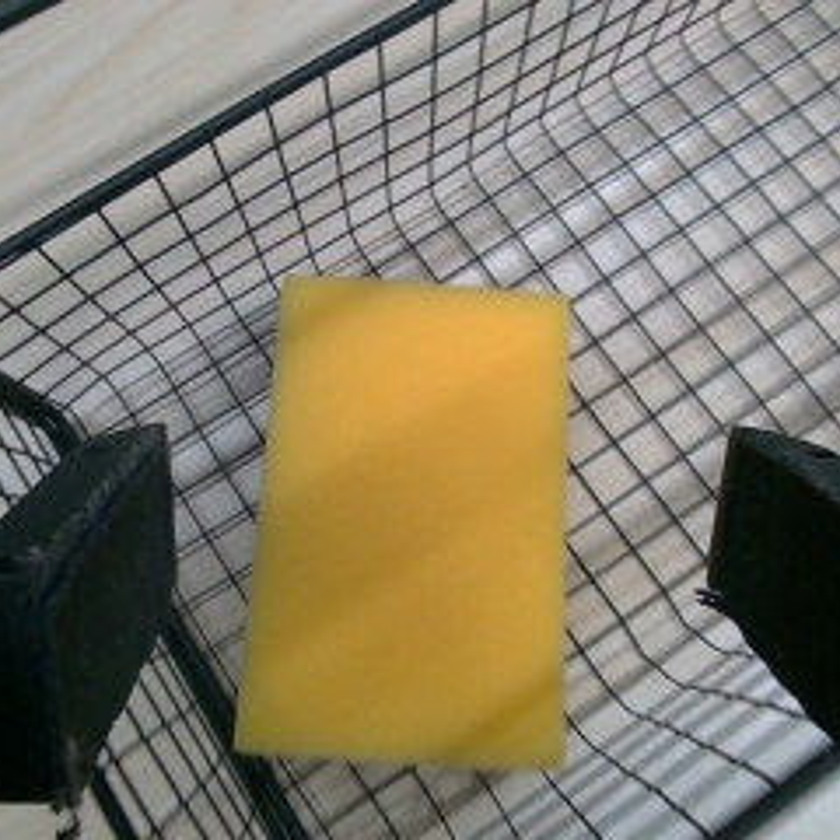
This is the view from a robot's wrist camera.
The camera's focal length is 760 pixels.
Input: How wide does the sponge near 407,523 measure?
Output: 67 mm.
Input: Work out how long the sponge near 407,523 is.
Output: 106 mm.
